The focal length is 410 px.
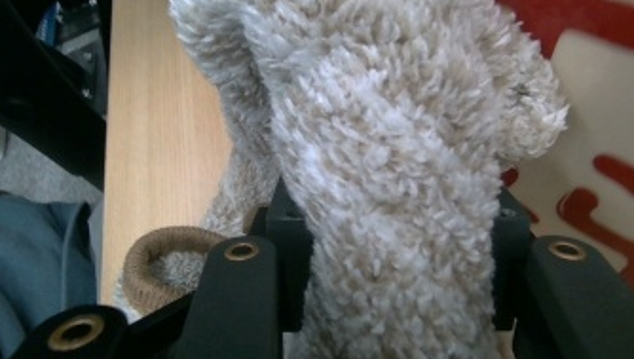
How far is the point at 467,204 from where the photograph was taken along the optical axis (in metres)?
0.070

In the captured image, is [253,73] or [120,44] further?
[120,44]

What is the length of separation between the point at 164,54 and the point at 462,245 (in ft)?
0.735

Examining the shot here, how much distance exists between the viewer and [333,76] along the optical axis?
7.1 cm

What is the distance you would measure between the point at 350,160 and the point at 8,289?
0.657 feet

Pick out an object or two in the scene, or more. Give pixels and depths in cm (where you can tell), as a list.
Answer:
- ribbed brown cuff (158,264)
- fuzzy sock (390,143): 6.9 cm

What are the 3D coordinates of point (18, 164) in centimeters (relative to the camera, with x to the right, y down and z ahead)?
(-85.7, -4.5, 124.1)

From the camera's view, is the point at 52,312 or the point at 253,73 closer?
the point at 253,73

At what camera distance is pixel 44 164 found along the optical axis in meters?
1.204

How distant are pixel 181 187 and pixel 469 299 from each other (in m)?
0.164

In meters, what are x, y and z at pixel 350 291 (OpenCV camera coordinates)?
(0.006, 0.019, 0.070)

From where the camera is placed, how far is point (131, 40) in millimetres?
258

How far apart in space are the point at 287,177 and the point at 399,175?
22 millimetres

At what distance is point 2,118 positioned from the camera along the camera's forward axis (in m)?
0.314

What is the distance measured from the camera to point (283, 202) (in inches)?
3.27

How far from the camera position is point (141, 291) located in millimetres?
99

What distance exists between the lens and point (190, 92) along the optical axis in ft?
0.740

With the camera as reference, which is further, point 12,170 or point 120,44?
point 12,170
